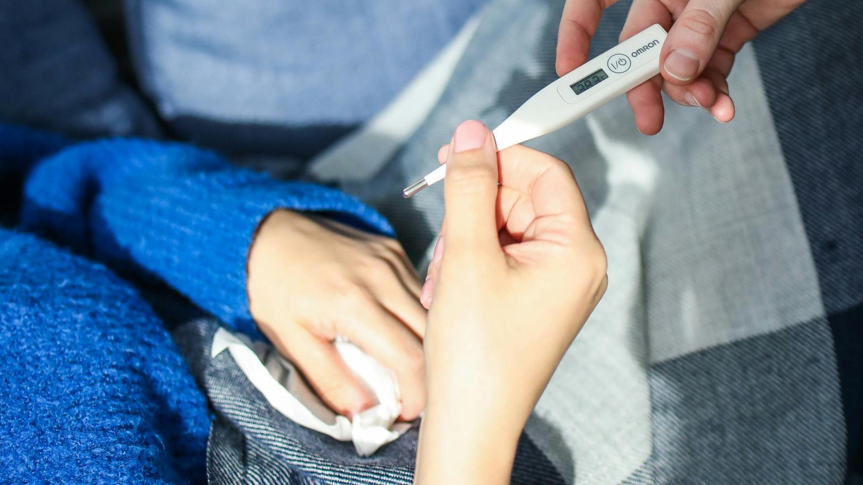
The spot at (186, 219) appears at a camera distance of 383 millimeters.
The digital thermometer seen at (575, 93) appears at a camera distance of 303 millimeters.
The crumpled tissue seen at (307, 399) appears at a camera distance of 335 millimeters.
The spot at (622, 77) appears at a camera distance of 306 millimeters.
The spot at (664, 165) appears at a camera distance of 417 millimeters.
